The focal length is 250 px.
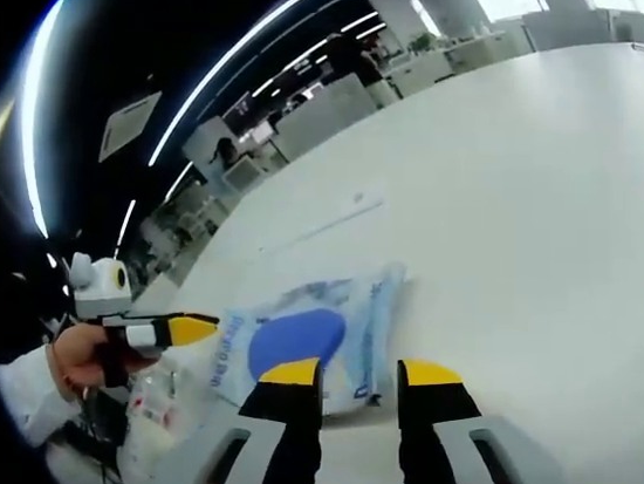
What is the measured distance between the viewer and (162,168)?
4272 mm

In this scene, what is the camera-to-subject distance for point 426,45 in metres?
2.187

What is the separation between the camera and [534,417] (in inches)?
2.32

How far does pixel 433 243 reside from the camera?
18.7cm

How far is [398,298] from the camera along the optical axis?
17.2 centimetres

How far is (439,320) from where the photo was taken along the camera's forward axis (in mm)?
137

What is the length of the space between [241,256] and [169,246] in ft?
16.151

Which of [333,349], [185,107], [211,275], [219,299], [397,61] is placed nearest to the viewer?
[333,349]

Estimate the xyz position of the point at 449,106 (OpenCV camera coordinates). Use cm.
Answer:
(24.7, -28.0, 39.9)

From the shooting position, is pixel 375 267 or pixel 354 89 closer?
pixel 375 267

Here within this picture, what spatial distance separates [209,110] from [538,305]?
5.669 metres

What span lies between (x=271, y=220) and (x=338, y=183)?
0.182 meters

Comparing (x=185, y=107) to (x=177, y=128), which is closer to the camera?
(x=185, y=107)

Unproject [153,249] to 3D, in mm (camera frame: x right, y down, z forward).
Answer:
(-3449, 115, 4203)

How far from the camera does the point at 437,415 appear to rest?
59 millimetres

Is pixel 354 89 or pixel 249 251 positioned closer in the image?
pixel 249 251

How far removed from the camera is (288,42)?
3.672m

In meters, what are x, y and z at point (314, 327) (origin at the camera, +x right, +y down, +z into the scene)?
(-0.007, 0.068, 0.190)

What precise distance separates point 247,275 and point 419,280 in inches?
11.64

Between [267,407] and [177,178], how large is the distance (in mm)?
5533

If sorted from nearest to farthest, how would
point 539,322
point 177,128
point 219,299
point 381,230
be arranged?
point 539,322 < point 381,230 < point 219,299 < point 177,128

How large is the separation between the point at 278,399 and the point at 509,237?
173 mm

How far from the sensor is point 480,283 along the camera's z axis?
0.440 feet
